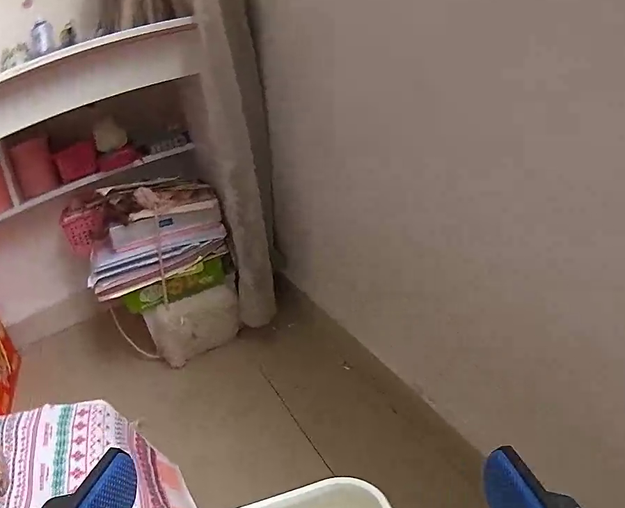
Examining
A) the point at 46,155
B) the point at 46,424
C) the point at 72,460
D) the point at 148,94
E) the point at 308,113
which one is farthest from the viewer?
the point at 148,94

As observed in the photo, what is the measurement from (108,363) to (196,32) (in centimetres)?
81.9

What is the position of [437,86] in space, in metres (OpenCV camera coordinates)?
(0.143, -0.201, 0.463)

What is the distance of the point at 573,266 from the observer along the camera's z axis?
0.35 metres

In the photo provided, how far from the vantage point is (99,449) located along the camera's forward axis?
41.7 cm

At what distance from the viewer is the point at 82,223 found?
1.00 m

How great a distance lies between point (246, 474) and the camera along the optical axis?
0.66 m

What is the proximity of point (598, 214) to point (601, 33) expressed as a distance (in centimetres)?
16.3

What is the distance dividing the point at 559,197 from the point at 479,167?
10.7 centimetres

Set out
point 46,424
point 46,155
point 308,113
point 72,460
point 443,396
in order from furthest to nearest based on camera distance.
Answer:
point 46,155 → point 308,113 → point 443,396 → point 46,424 → point 72,460

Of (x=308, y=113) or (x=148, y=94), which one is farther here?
(x=148, y=94)

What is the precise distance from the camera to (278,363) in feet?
3.01

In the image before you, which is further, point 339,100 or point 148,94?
point 148,94

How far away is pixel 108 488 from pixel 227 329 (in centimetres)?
92.8

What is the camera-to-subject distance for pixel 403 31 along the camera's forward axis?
47.9cm

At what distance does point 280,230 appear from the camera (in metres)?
1.03

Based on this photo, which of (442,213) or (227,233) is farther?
(227,233)

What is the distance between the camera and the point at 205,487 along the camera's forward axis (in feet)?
2.11

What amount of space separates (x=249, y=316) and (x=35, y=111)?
666mm

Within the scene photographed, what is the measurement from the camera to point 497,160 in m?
0.42

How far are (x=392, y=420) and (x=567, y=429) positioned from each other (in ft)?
1.27

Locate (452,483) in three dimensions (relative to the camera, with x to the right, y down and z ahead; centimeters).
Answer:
(22.6, 35.6, 58.3)

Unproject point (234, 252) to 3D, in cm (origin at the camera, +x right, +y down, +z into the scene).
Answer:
(-17.5, -0.5, 95.1)
